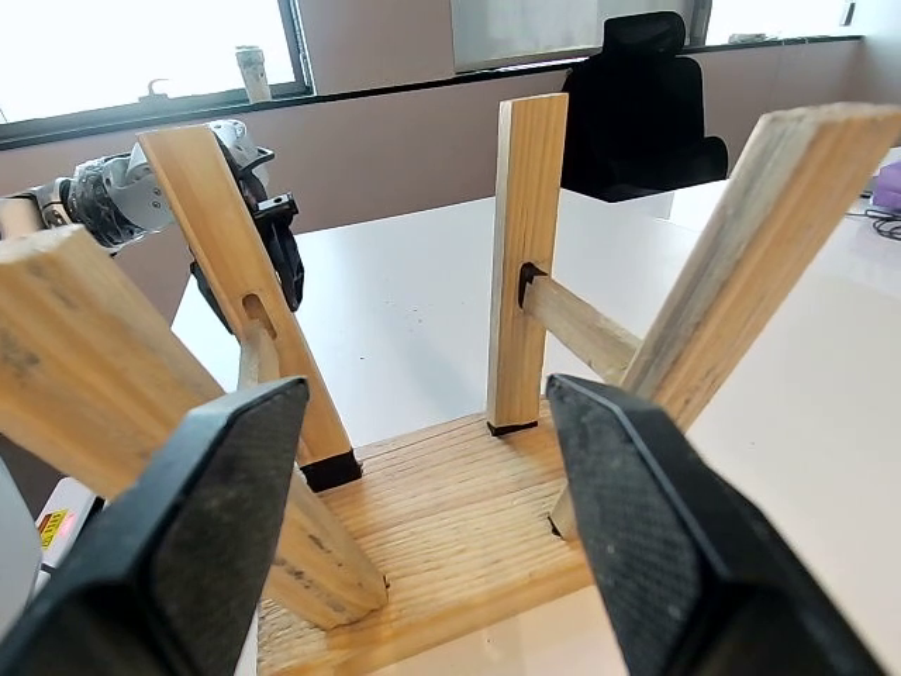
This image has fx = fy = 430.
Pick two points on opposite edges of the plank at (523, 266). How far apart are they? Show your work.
Real size ≈ 20.1 cm
Endpoints: (514, 428), (534, 97)
Size in the image = √((534 - 514)² + (428 - 97)²) = 332 px
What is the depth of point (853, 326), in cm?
40.8
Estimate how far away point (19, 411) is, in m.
0.088
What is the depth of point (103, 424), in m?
0.098
